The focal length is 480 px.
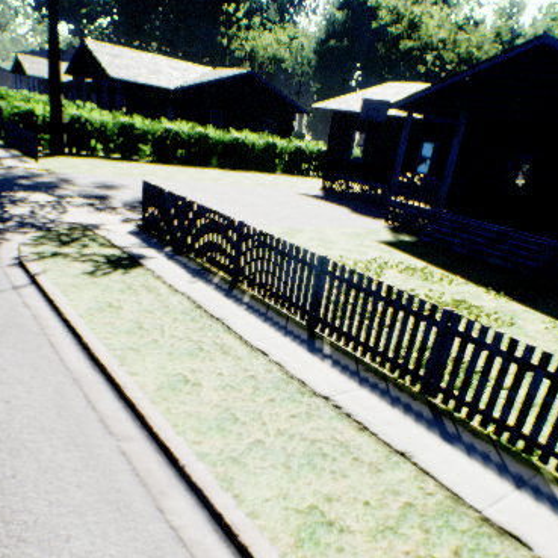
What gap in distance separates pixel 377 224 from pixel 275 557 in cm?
1848

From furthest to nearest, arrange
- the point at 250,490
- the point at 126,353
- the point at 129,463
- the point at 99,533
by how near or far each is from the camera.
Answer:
1. the point at 126,353
2. the point at 129,463
3. the point at 250,490
4. the point at 99,533

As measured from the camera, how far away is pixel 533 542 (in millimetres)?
3916

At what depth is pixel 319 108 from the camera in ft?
98.0

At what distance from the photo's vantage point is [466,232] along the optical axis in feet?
58.4

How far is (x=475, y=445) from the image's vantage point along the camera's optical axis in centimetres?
530

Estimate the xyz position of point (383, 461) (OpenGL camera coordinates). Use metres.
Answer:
(1.08, -1.90, -4.76)

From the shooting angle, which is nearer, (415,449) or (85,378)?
(415,449)

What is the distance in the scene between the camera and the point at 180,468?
4372mm

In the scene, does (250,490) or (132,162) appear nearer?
(250,490)

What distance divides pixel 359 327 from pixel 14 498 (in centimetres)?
504

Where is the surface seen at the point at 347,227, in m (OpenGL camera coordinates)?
(2.63, 1.85, -19.06)

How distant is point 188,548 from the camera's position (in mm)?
3544

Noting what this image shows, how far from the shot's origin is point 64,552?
3.36 metres

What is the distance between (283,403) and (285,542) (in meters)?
2.15

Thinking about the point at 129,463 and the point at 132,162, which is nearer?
the point at 129,463

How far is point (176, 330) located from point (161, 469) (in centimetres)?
308

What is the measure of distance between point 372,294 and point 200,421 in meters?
3.33

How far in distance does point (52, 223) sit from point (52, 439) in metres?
9.38

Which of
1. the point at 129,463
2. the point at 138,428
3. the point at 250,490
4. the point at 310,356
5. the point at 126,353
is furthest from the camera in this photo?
the point at 310,356

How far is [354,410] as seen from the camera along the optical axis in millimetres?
5707

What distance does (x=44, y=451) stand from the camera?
443cm

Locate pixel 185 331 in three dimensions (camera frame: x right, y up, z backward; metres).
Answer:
(-1.41, -0.83, -7.27)
